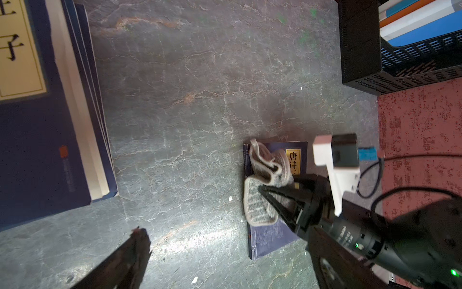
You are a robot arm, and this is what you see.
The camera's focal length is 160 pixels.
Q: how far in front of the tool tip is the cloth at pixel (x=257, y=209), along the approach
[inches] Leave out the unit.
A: 5.5
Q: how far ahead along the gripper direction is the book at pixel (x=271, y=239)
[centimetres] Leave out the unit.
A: 12.6
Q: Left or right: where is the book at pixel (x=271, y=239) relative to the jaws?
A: right
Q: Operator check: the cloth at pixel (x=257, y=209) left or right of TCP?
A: right
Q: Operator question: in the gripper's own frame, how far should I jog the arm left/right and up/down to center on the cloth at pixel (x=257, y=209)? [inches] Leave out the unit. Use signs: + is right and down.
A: (1.9, 5.2)
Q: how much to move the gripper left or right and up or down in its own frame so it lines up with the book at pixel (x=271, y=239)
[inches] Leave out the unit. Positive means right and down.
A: (3.0, 7.5)
